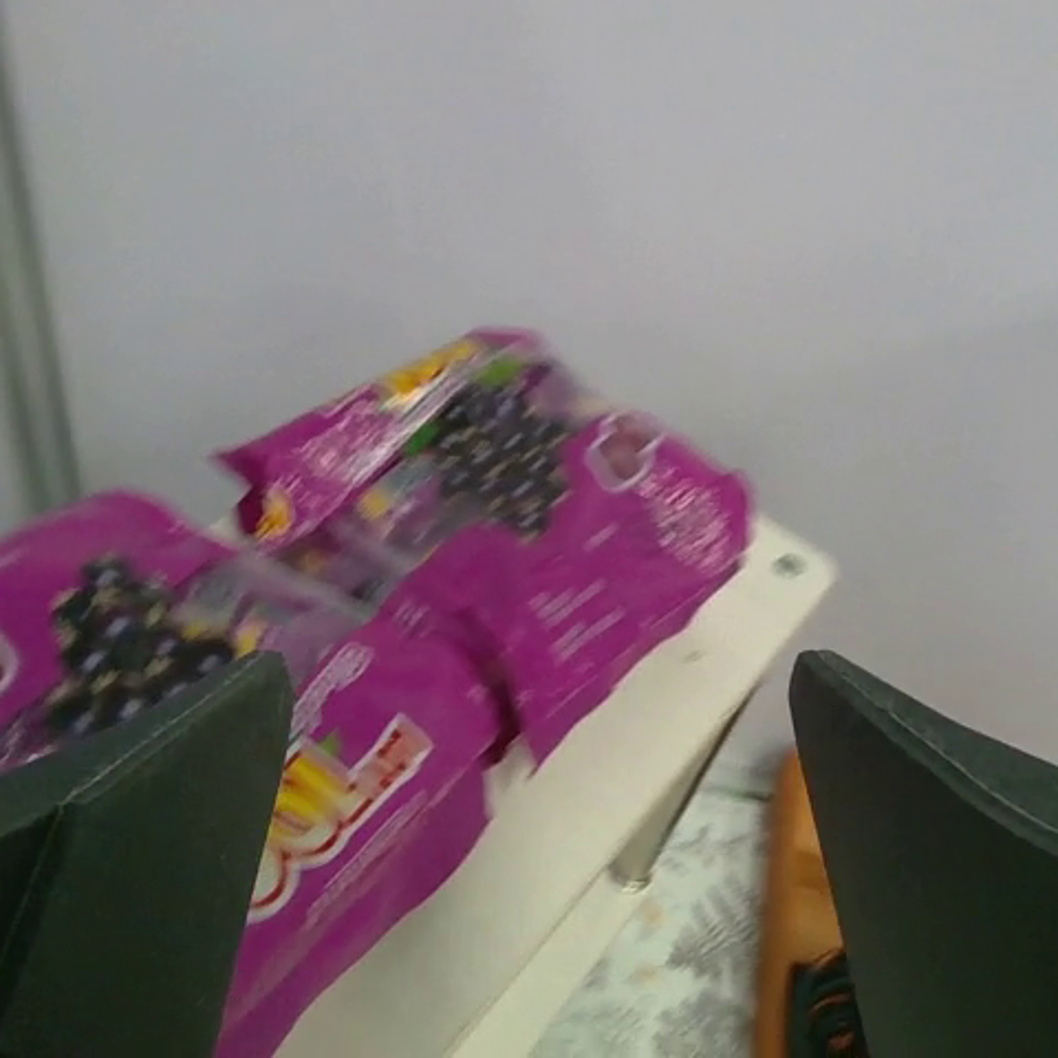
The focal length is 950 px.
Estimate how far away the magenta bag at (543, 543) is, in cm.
34.2
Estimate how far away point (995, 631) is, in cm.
64.8
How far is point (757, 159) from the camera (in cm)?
45.2
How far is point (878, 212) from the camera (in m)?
0.463
